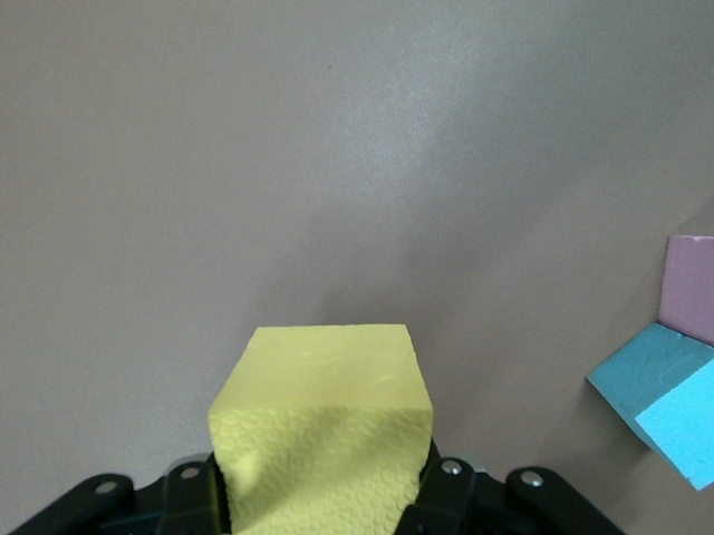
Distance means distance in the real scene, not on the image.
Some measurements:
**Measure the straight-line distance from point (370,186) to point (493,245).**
9.0 cm

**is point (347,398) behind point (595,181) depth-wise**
No

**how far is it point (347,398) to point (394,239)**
18.5 cm

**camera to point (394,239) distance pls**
29.0 cm

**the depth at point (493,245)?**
28.7 cm

